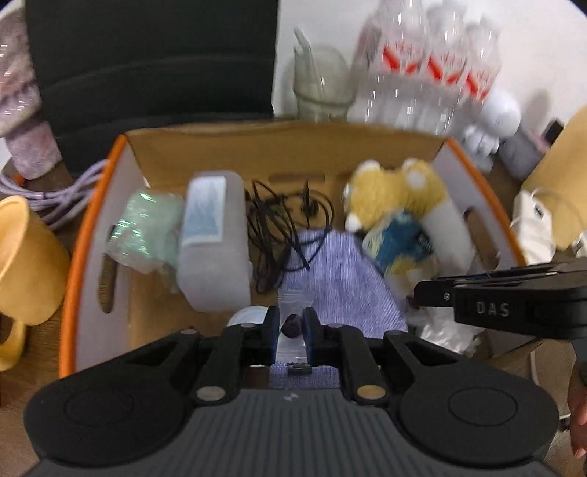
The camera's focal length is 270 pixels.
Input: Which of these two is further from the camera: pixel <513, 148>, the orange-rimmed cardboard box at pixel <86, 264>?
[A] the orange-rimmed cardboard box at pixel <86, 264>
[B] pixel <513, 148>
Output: [B] pixel <513, 148>
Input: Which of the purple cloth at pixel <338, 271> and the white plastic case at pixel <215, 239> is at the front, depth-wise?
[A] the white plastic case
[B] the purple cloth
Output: [A] the white plastic case
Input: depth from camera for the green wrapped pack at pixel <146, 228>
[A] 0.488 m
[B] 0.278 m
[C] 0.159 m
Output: [C] 0.159 m
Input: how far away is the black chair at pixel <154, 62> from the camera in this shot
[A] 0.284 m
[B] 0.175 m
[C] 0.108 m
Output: [B] 0.175 m
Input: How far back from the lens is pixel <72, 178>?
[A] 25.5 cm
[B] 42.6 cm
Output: [A] 25.5 cm
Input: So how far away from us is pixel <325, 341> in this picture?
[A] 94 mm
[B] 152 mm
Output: [A] 94 mm
